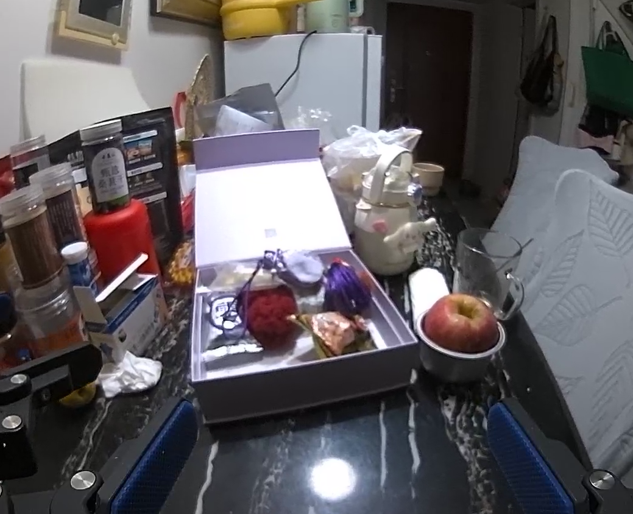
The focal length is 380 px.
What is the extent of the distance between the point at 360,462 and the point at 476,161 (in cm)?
384.2

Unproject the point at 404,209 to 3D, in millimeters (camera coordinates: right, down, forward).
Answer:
(126, -70, 532)

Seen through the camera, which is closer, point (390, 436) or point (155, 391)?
point (390, 436)

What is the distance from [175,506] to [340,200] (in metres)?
0.55

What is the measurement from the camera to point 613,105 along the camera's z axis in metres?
1.33

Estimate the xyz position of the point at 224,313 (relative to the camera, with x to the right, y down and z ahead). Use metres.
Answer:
(-0.108, 0.065, 0.428)

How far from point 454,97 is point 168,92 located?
3398mm

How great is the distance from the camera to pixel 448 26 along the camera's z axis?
318.5 cm

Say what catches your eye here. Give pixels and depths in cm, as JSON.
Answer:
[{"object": "purple tassel pouch", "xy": [345, 288], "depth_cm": 43.1}, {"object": "red knitted ball", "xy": [272, 316], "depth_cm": 41.1}, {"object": "crumpled white tissue", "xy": [131, 373], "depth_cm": 36.8}, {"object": "open lavender box", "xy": [302, 394], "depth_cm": 34.5}, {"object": "gold-patterned sachet", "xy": [332, 331], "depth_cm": 38.5}, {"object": "pale grey pouch", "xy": [302, 267], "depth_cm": 45.5}]

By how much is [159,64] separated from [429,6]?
3.45 meters

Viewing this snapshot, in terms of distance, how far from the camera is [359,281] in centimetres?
44.1

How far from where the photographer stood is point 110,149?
41.5 centimetres

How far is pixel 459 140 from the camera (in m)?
3.70

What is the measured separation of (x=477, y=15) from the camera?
3051mm

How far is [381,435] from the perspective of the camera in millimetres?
320

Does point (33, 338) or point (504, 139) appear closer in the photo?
point (33, 338)

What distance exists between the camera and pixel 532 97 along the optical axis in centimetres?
188.1

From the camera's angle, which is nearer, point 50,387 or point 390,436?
point 50,387
